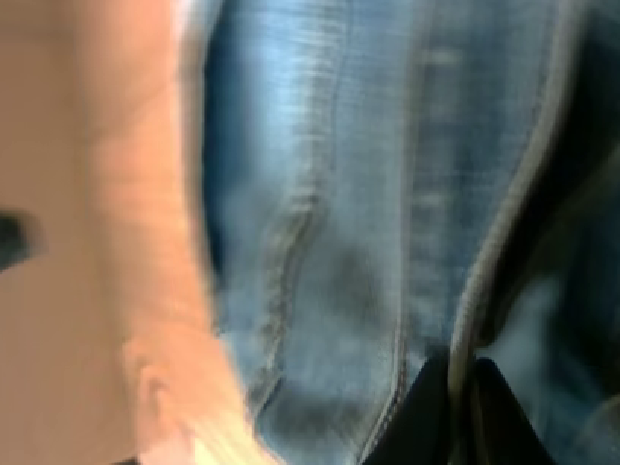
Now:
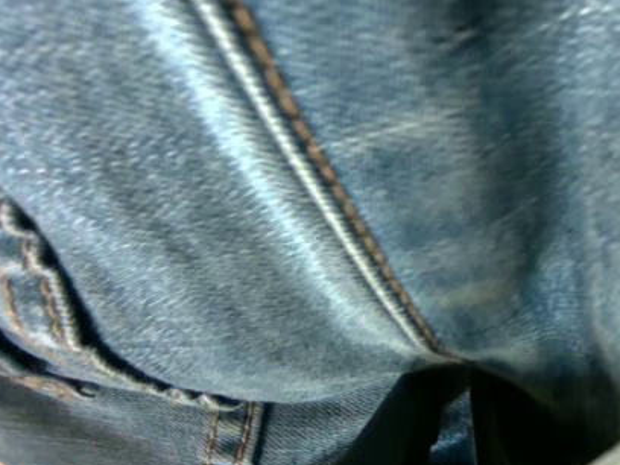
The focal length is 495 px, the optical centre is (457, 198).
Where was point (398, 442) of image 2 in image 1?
on the gripper
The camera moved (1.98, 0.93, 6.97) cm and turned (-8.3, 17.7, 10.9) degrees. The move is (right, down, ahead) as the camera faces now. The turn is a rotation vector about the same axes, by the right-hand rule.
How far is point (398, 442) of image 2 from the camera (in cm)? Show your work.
In image 1: it moves with the camera, so can't triangulate
Depth: about 6.1 cm
